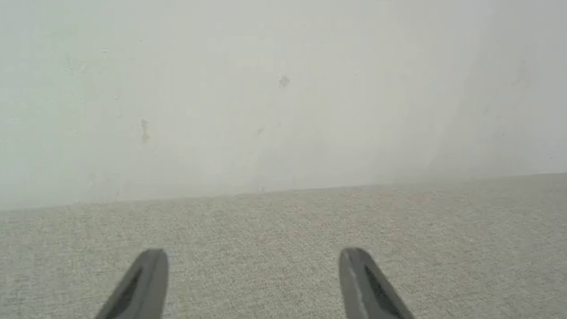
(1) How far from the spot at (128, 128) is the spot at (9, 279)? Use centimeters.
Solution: 22.6
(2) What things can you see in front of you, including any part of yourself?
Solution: A pale wall, a grey-beige textured surface, and two dark gripper fingers
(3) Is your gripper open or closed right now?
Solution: Open
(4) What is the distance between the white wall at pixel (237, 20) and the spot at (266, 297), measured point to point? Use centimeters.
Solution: 27.6
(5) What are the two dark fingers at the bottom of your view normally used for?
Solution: Grasping and holding objects
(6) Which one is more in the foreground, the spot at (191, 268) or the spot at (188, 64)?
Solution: spot at (191, 268)
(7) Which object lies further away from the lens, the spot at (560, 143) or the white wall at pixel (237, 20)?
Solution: spot at (560, 143)
